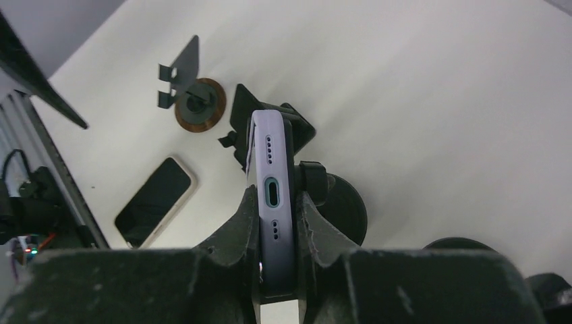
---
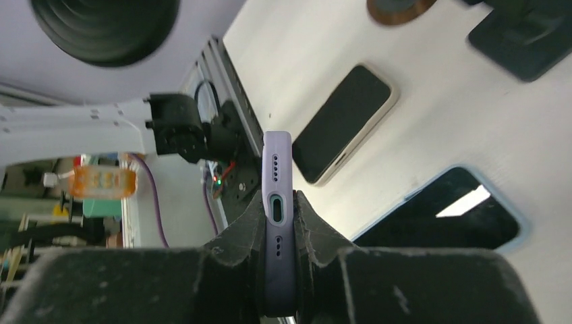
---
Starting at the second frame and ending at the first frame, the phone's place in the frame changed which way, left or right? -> left
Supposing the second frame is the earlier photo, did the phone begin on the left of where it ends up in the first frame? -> no
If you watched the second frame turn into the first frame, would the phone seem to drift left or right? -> left
